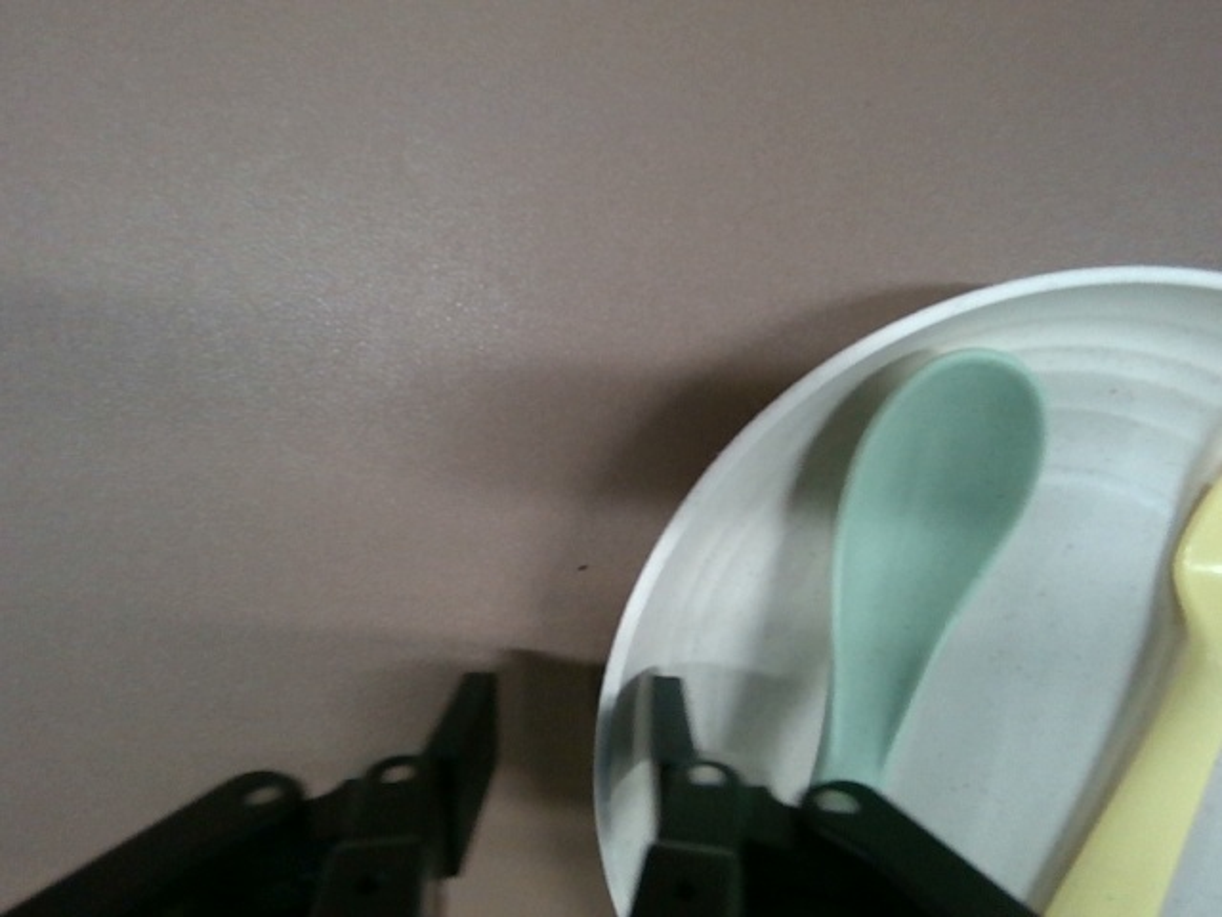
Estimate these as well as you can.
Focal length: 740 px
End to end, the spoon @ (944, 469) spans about 79 mm.
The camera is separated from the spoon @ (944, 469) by 151 mm.
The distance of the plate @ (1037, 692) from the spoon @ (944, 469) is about 64 mm.
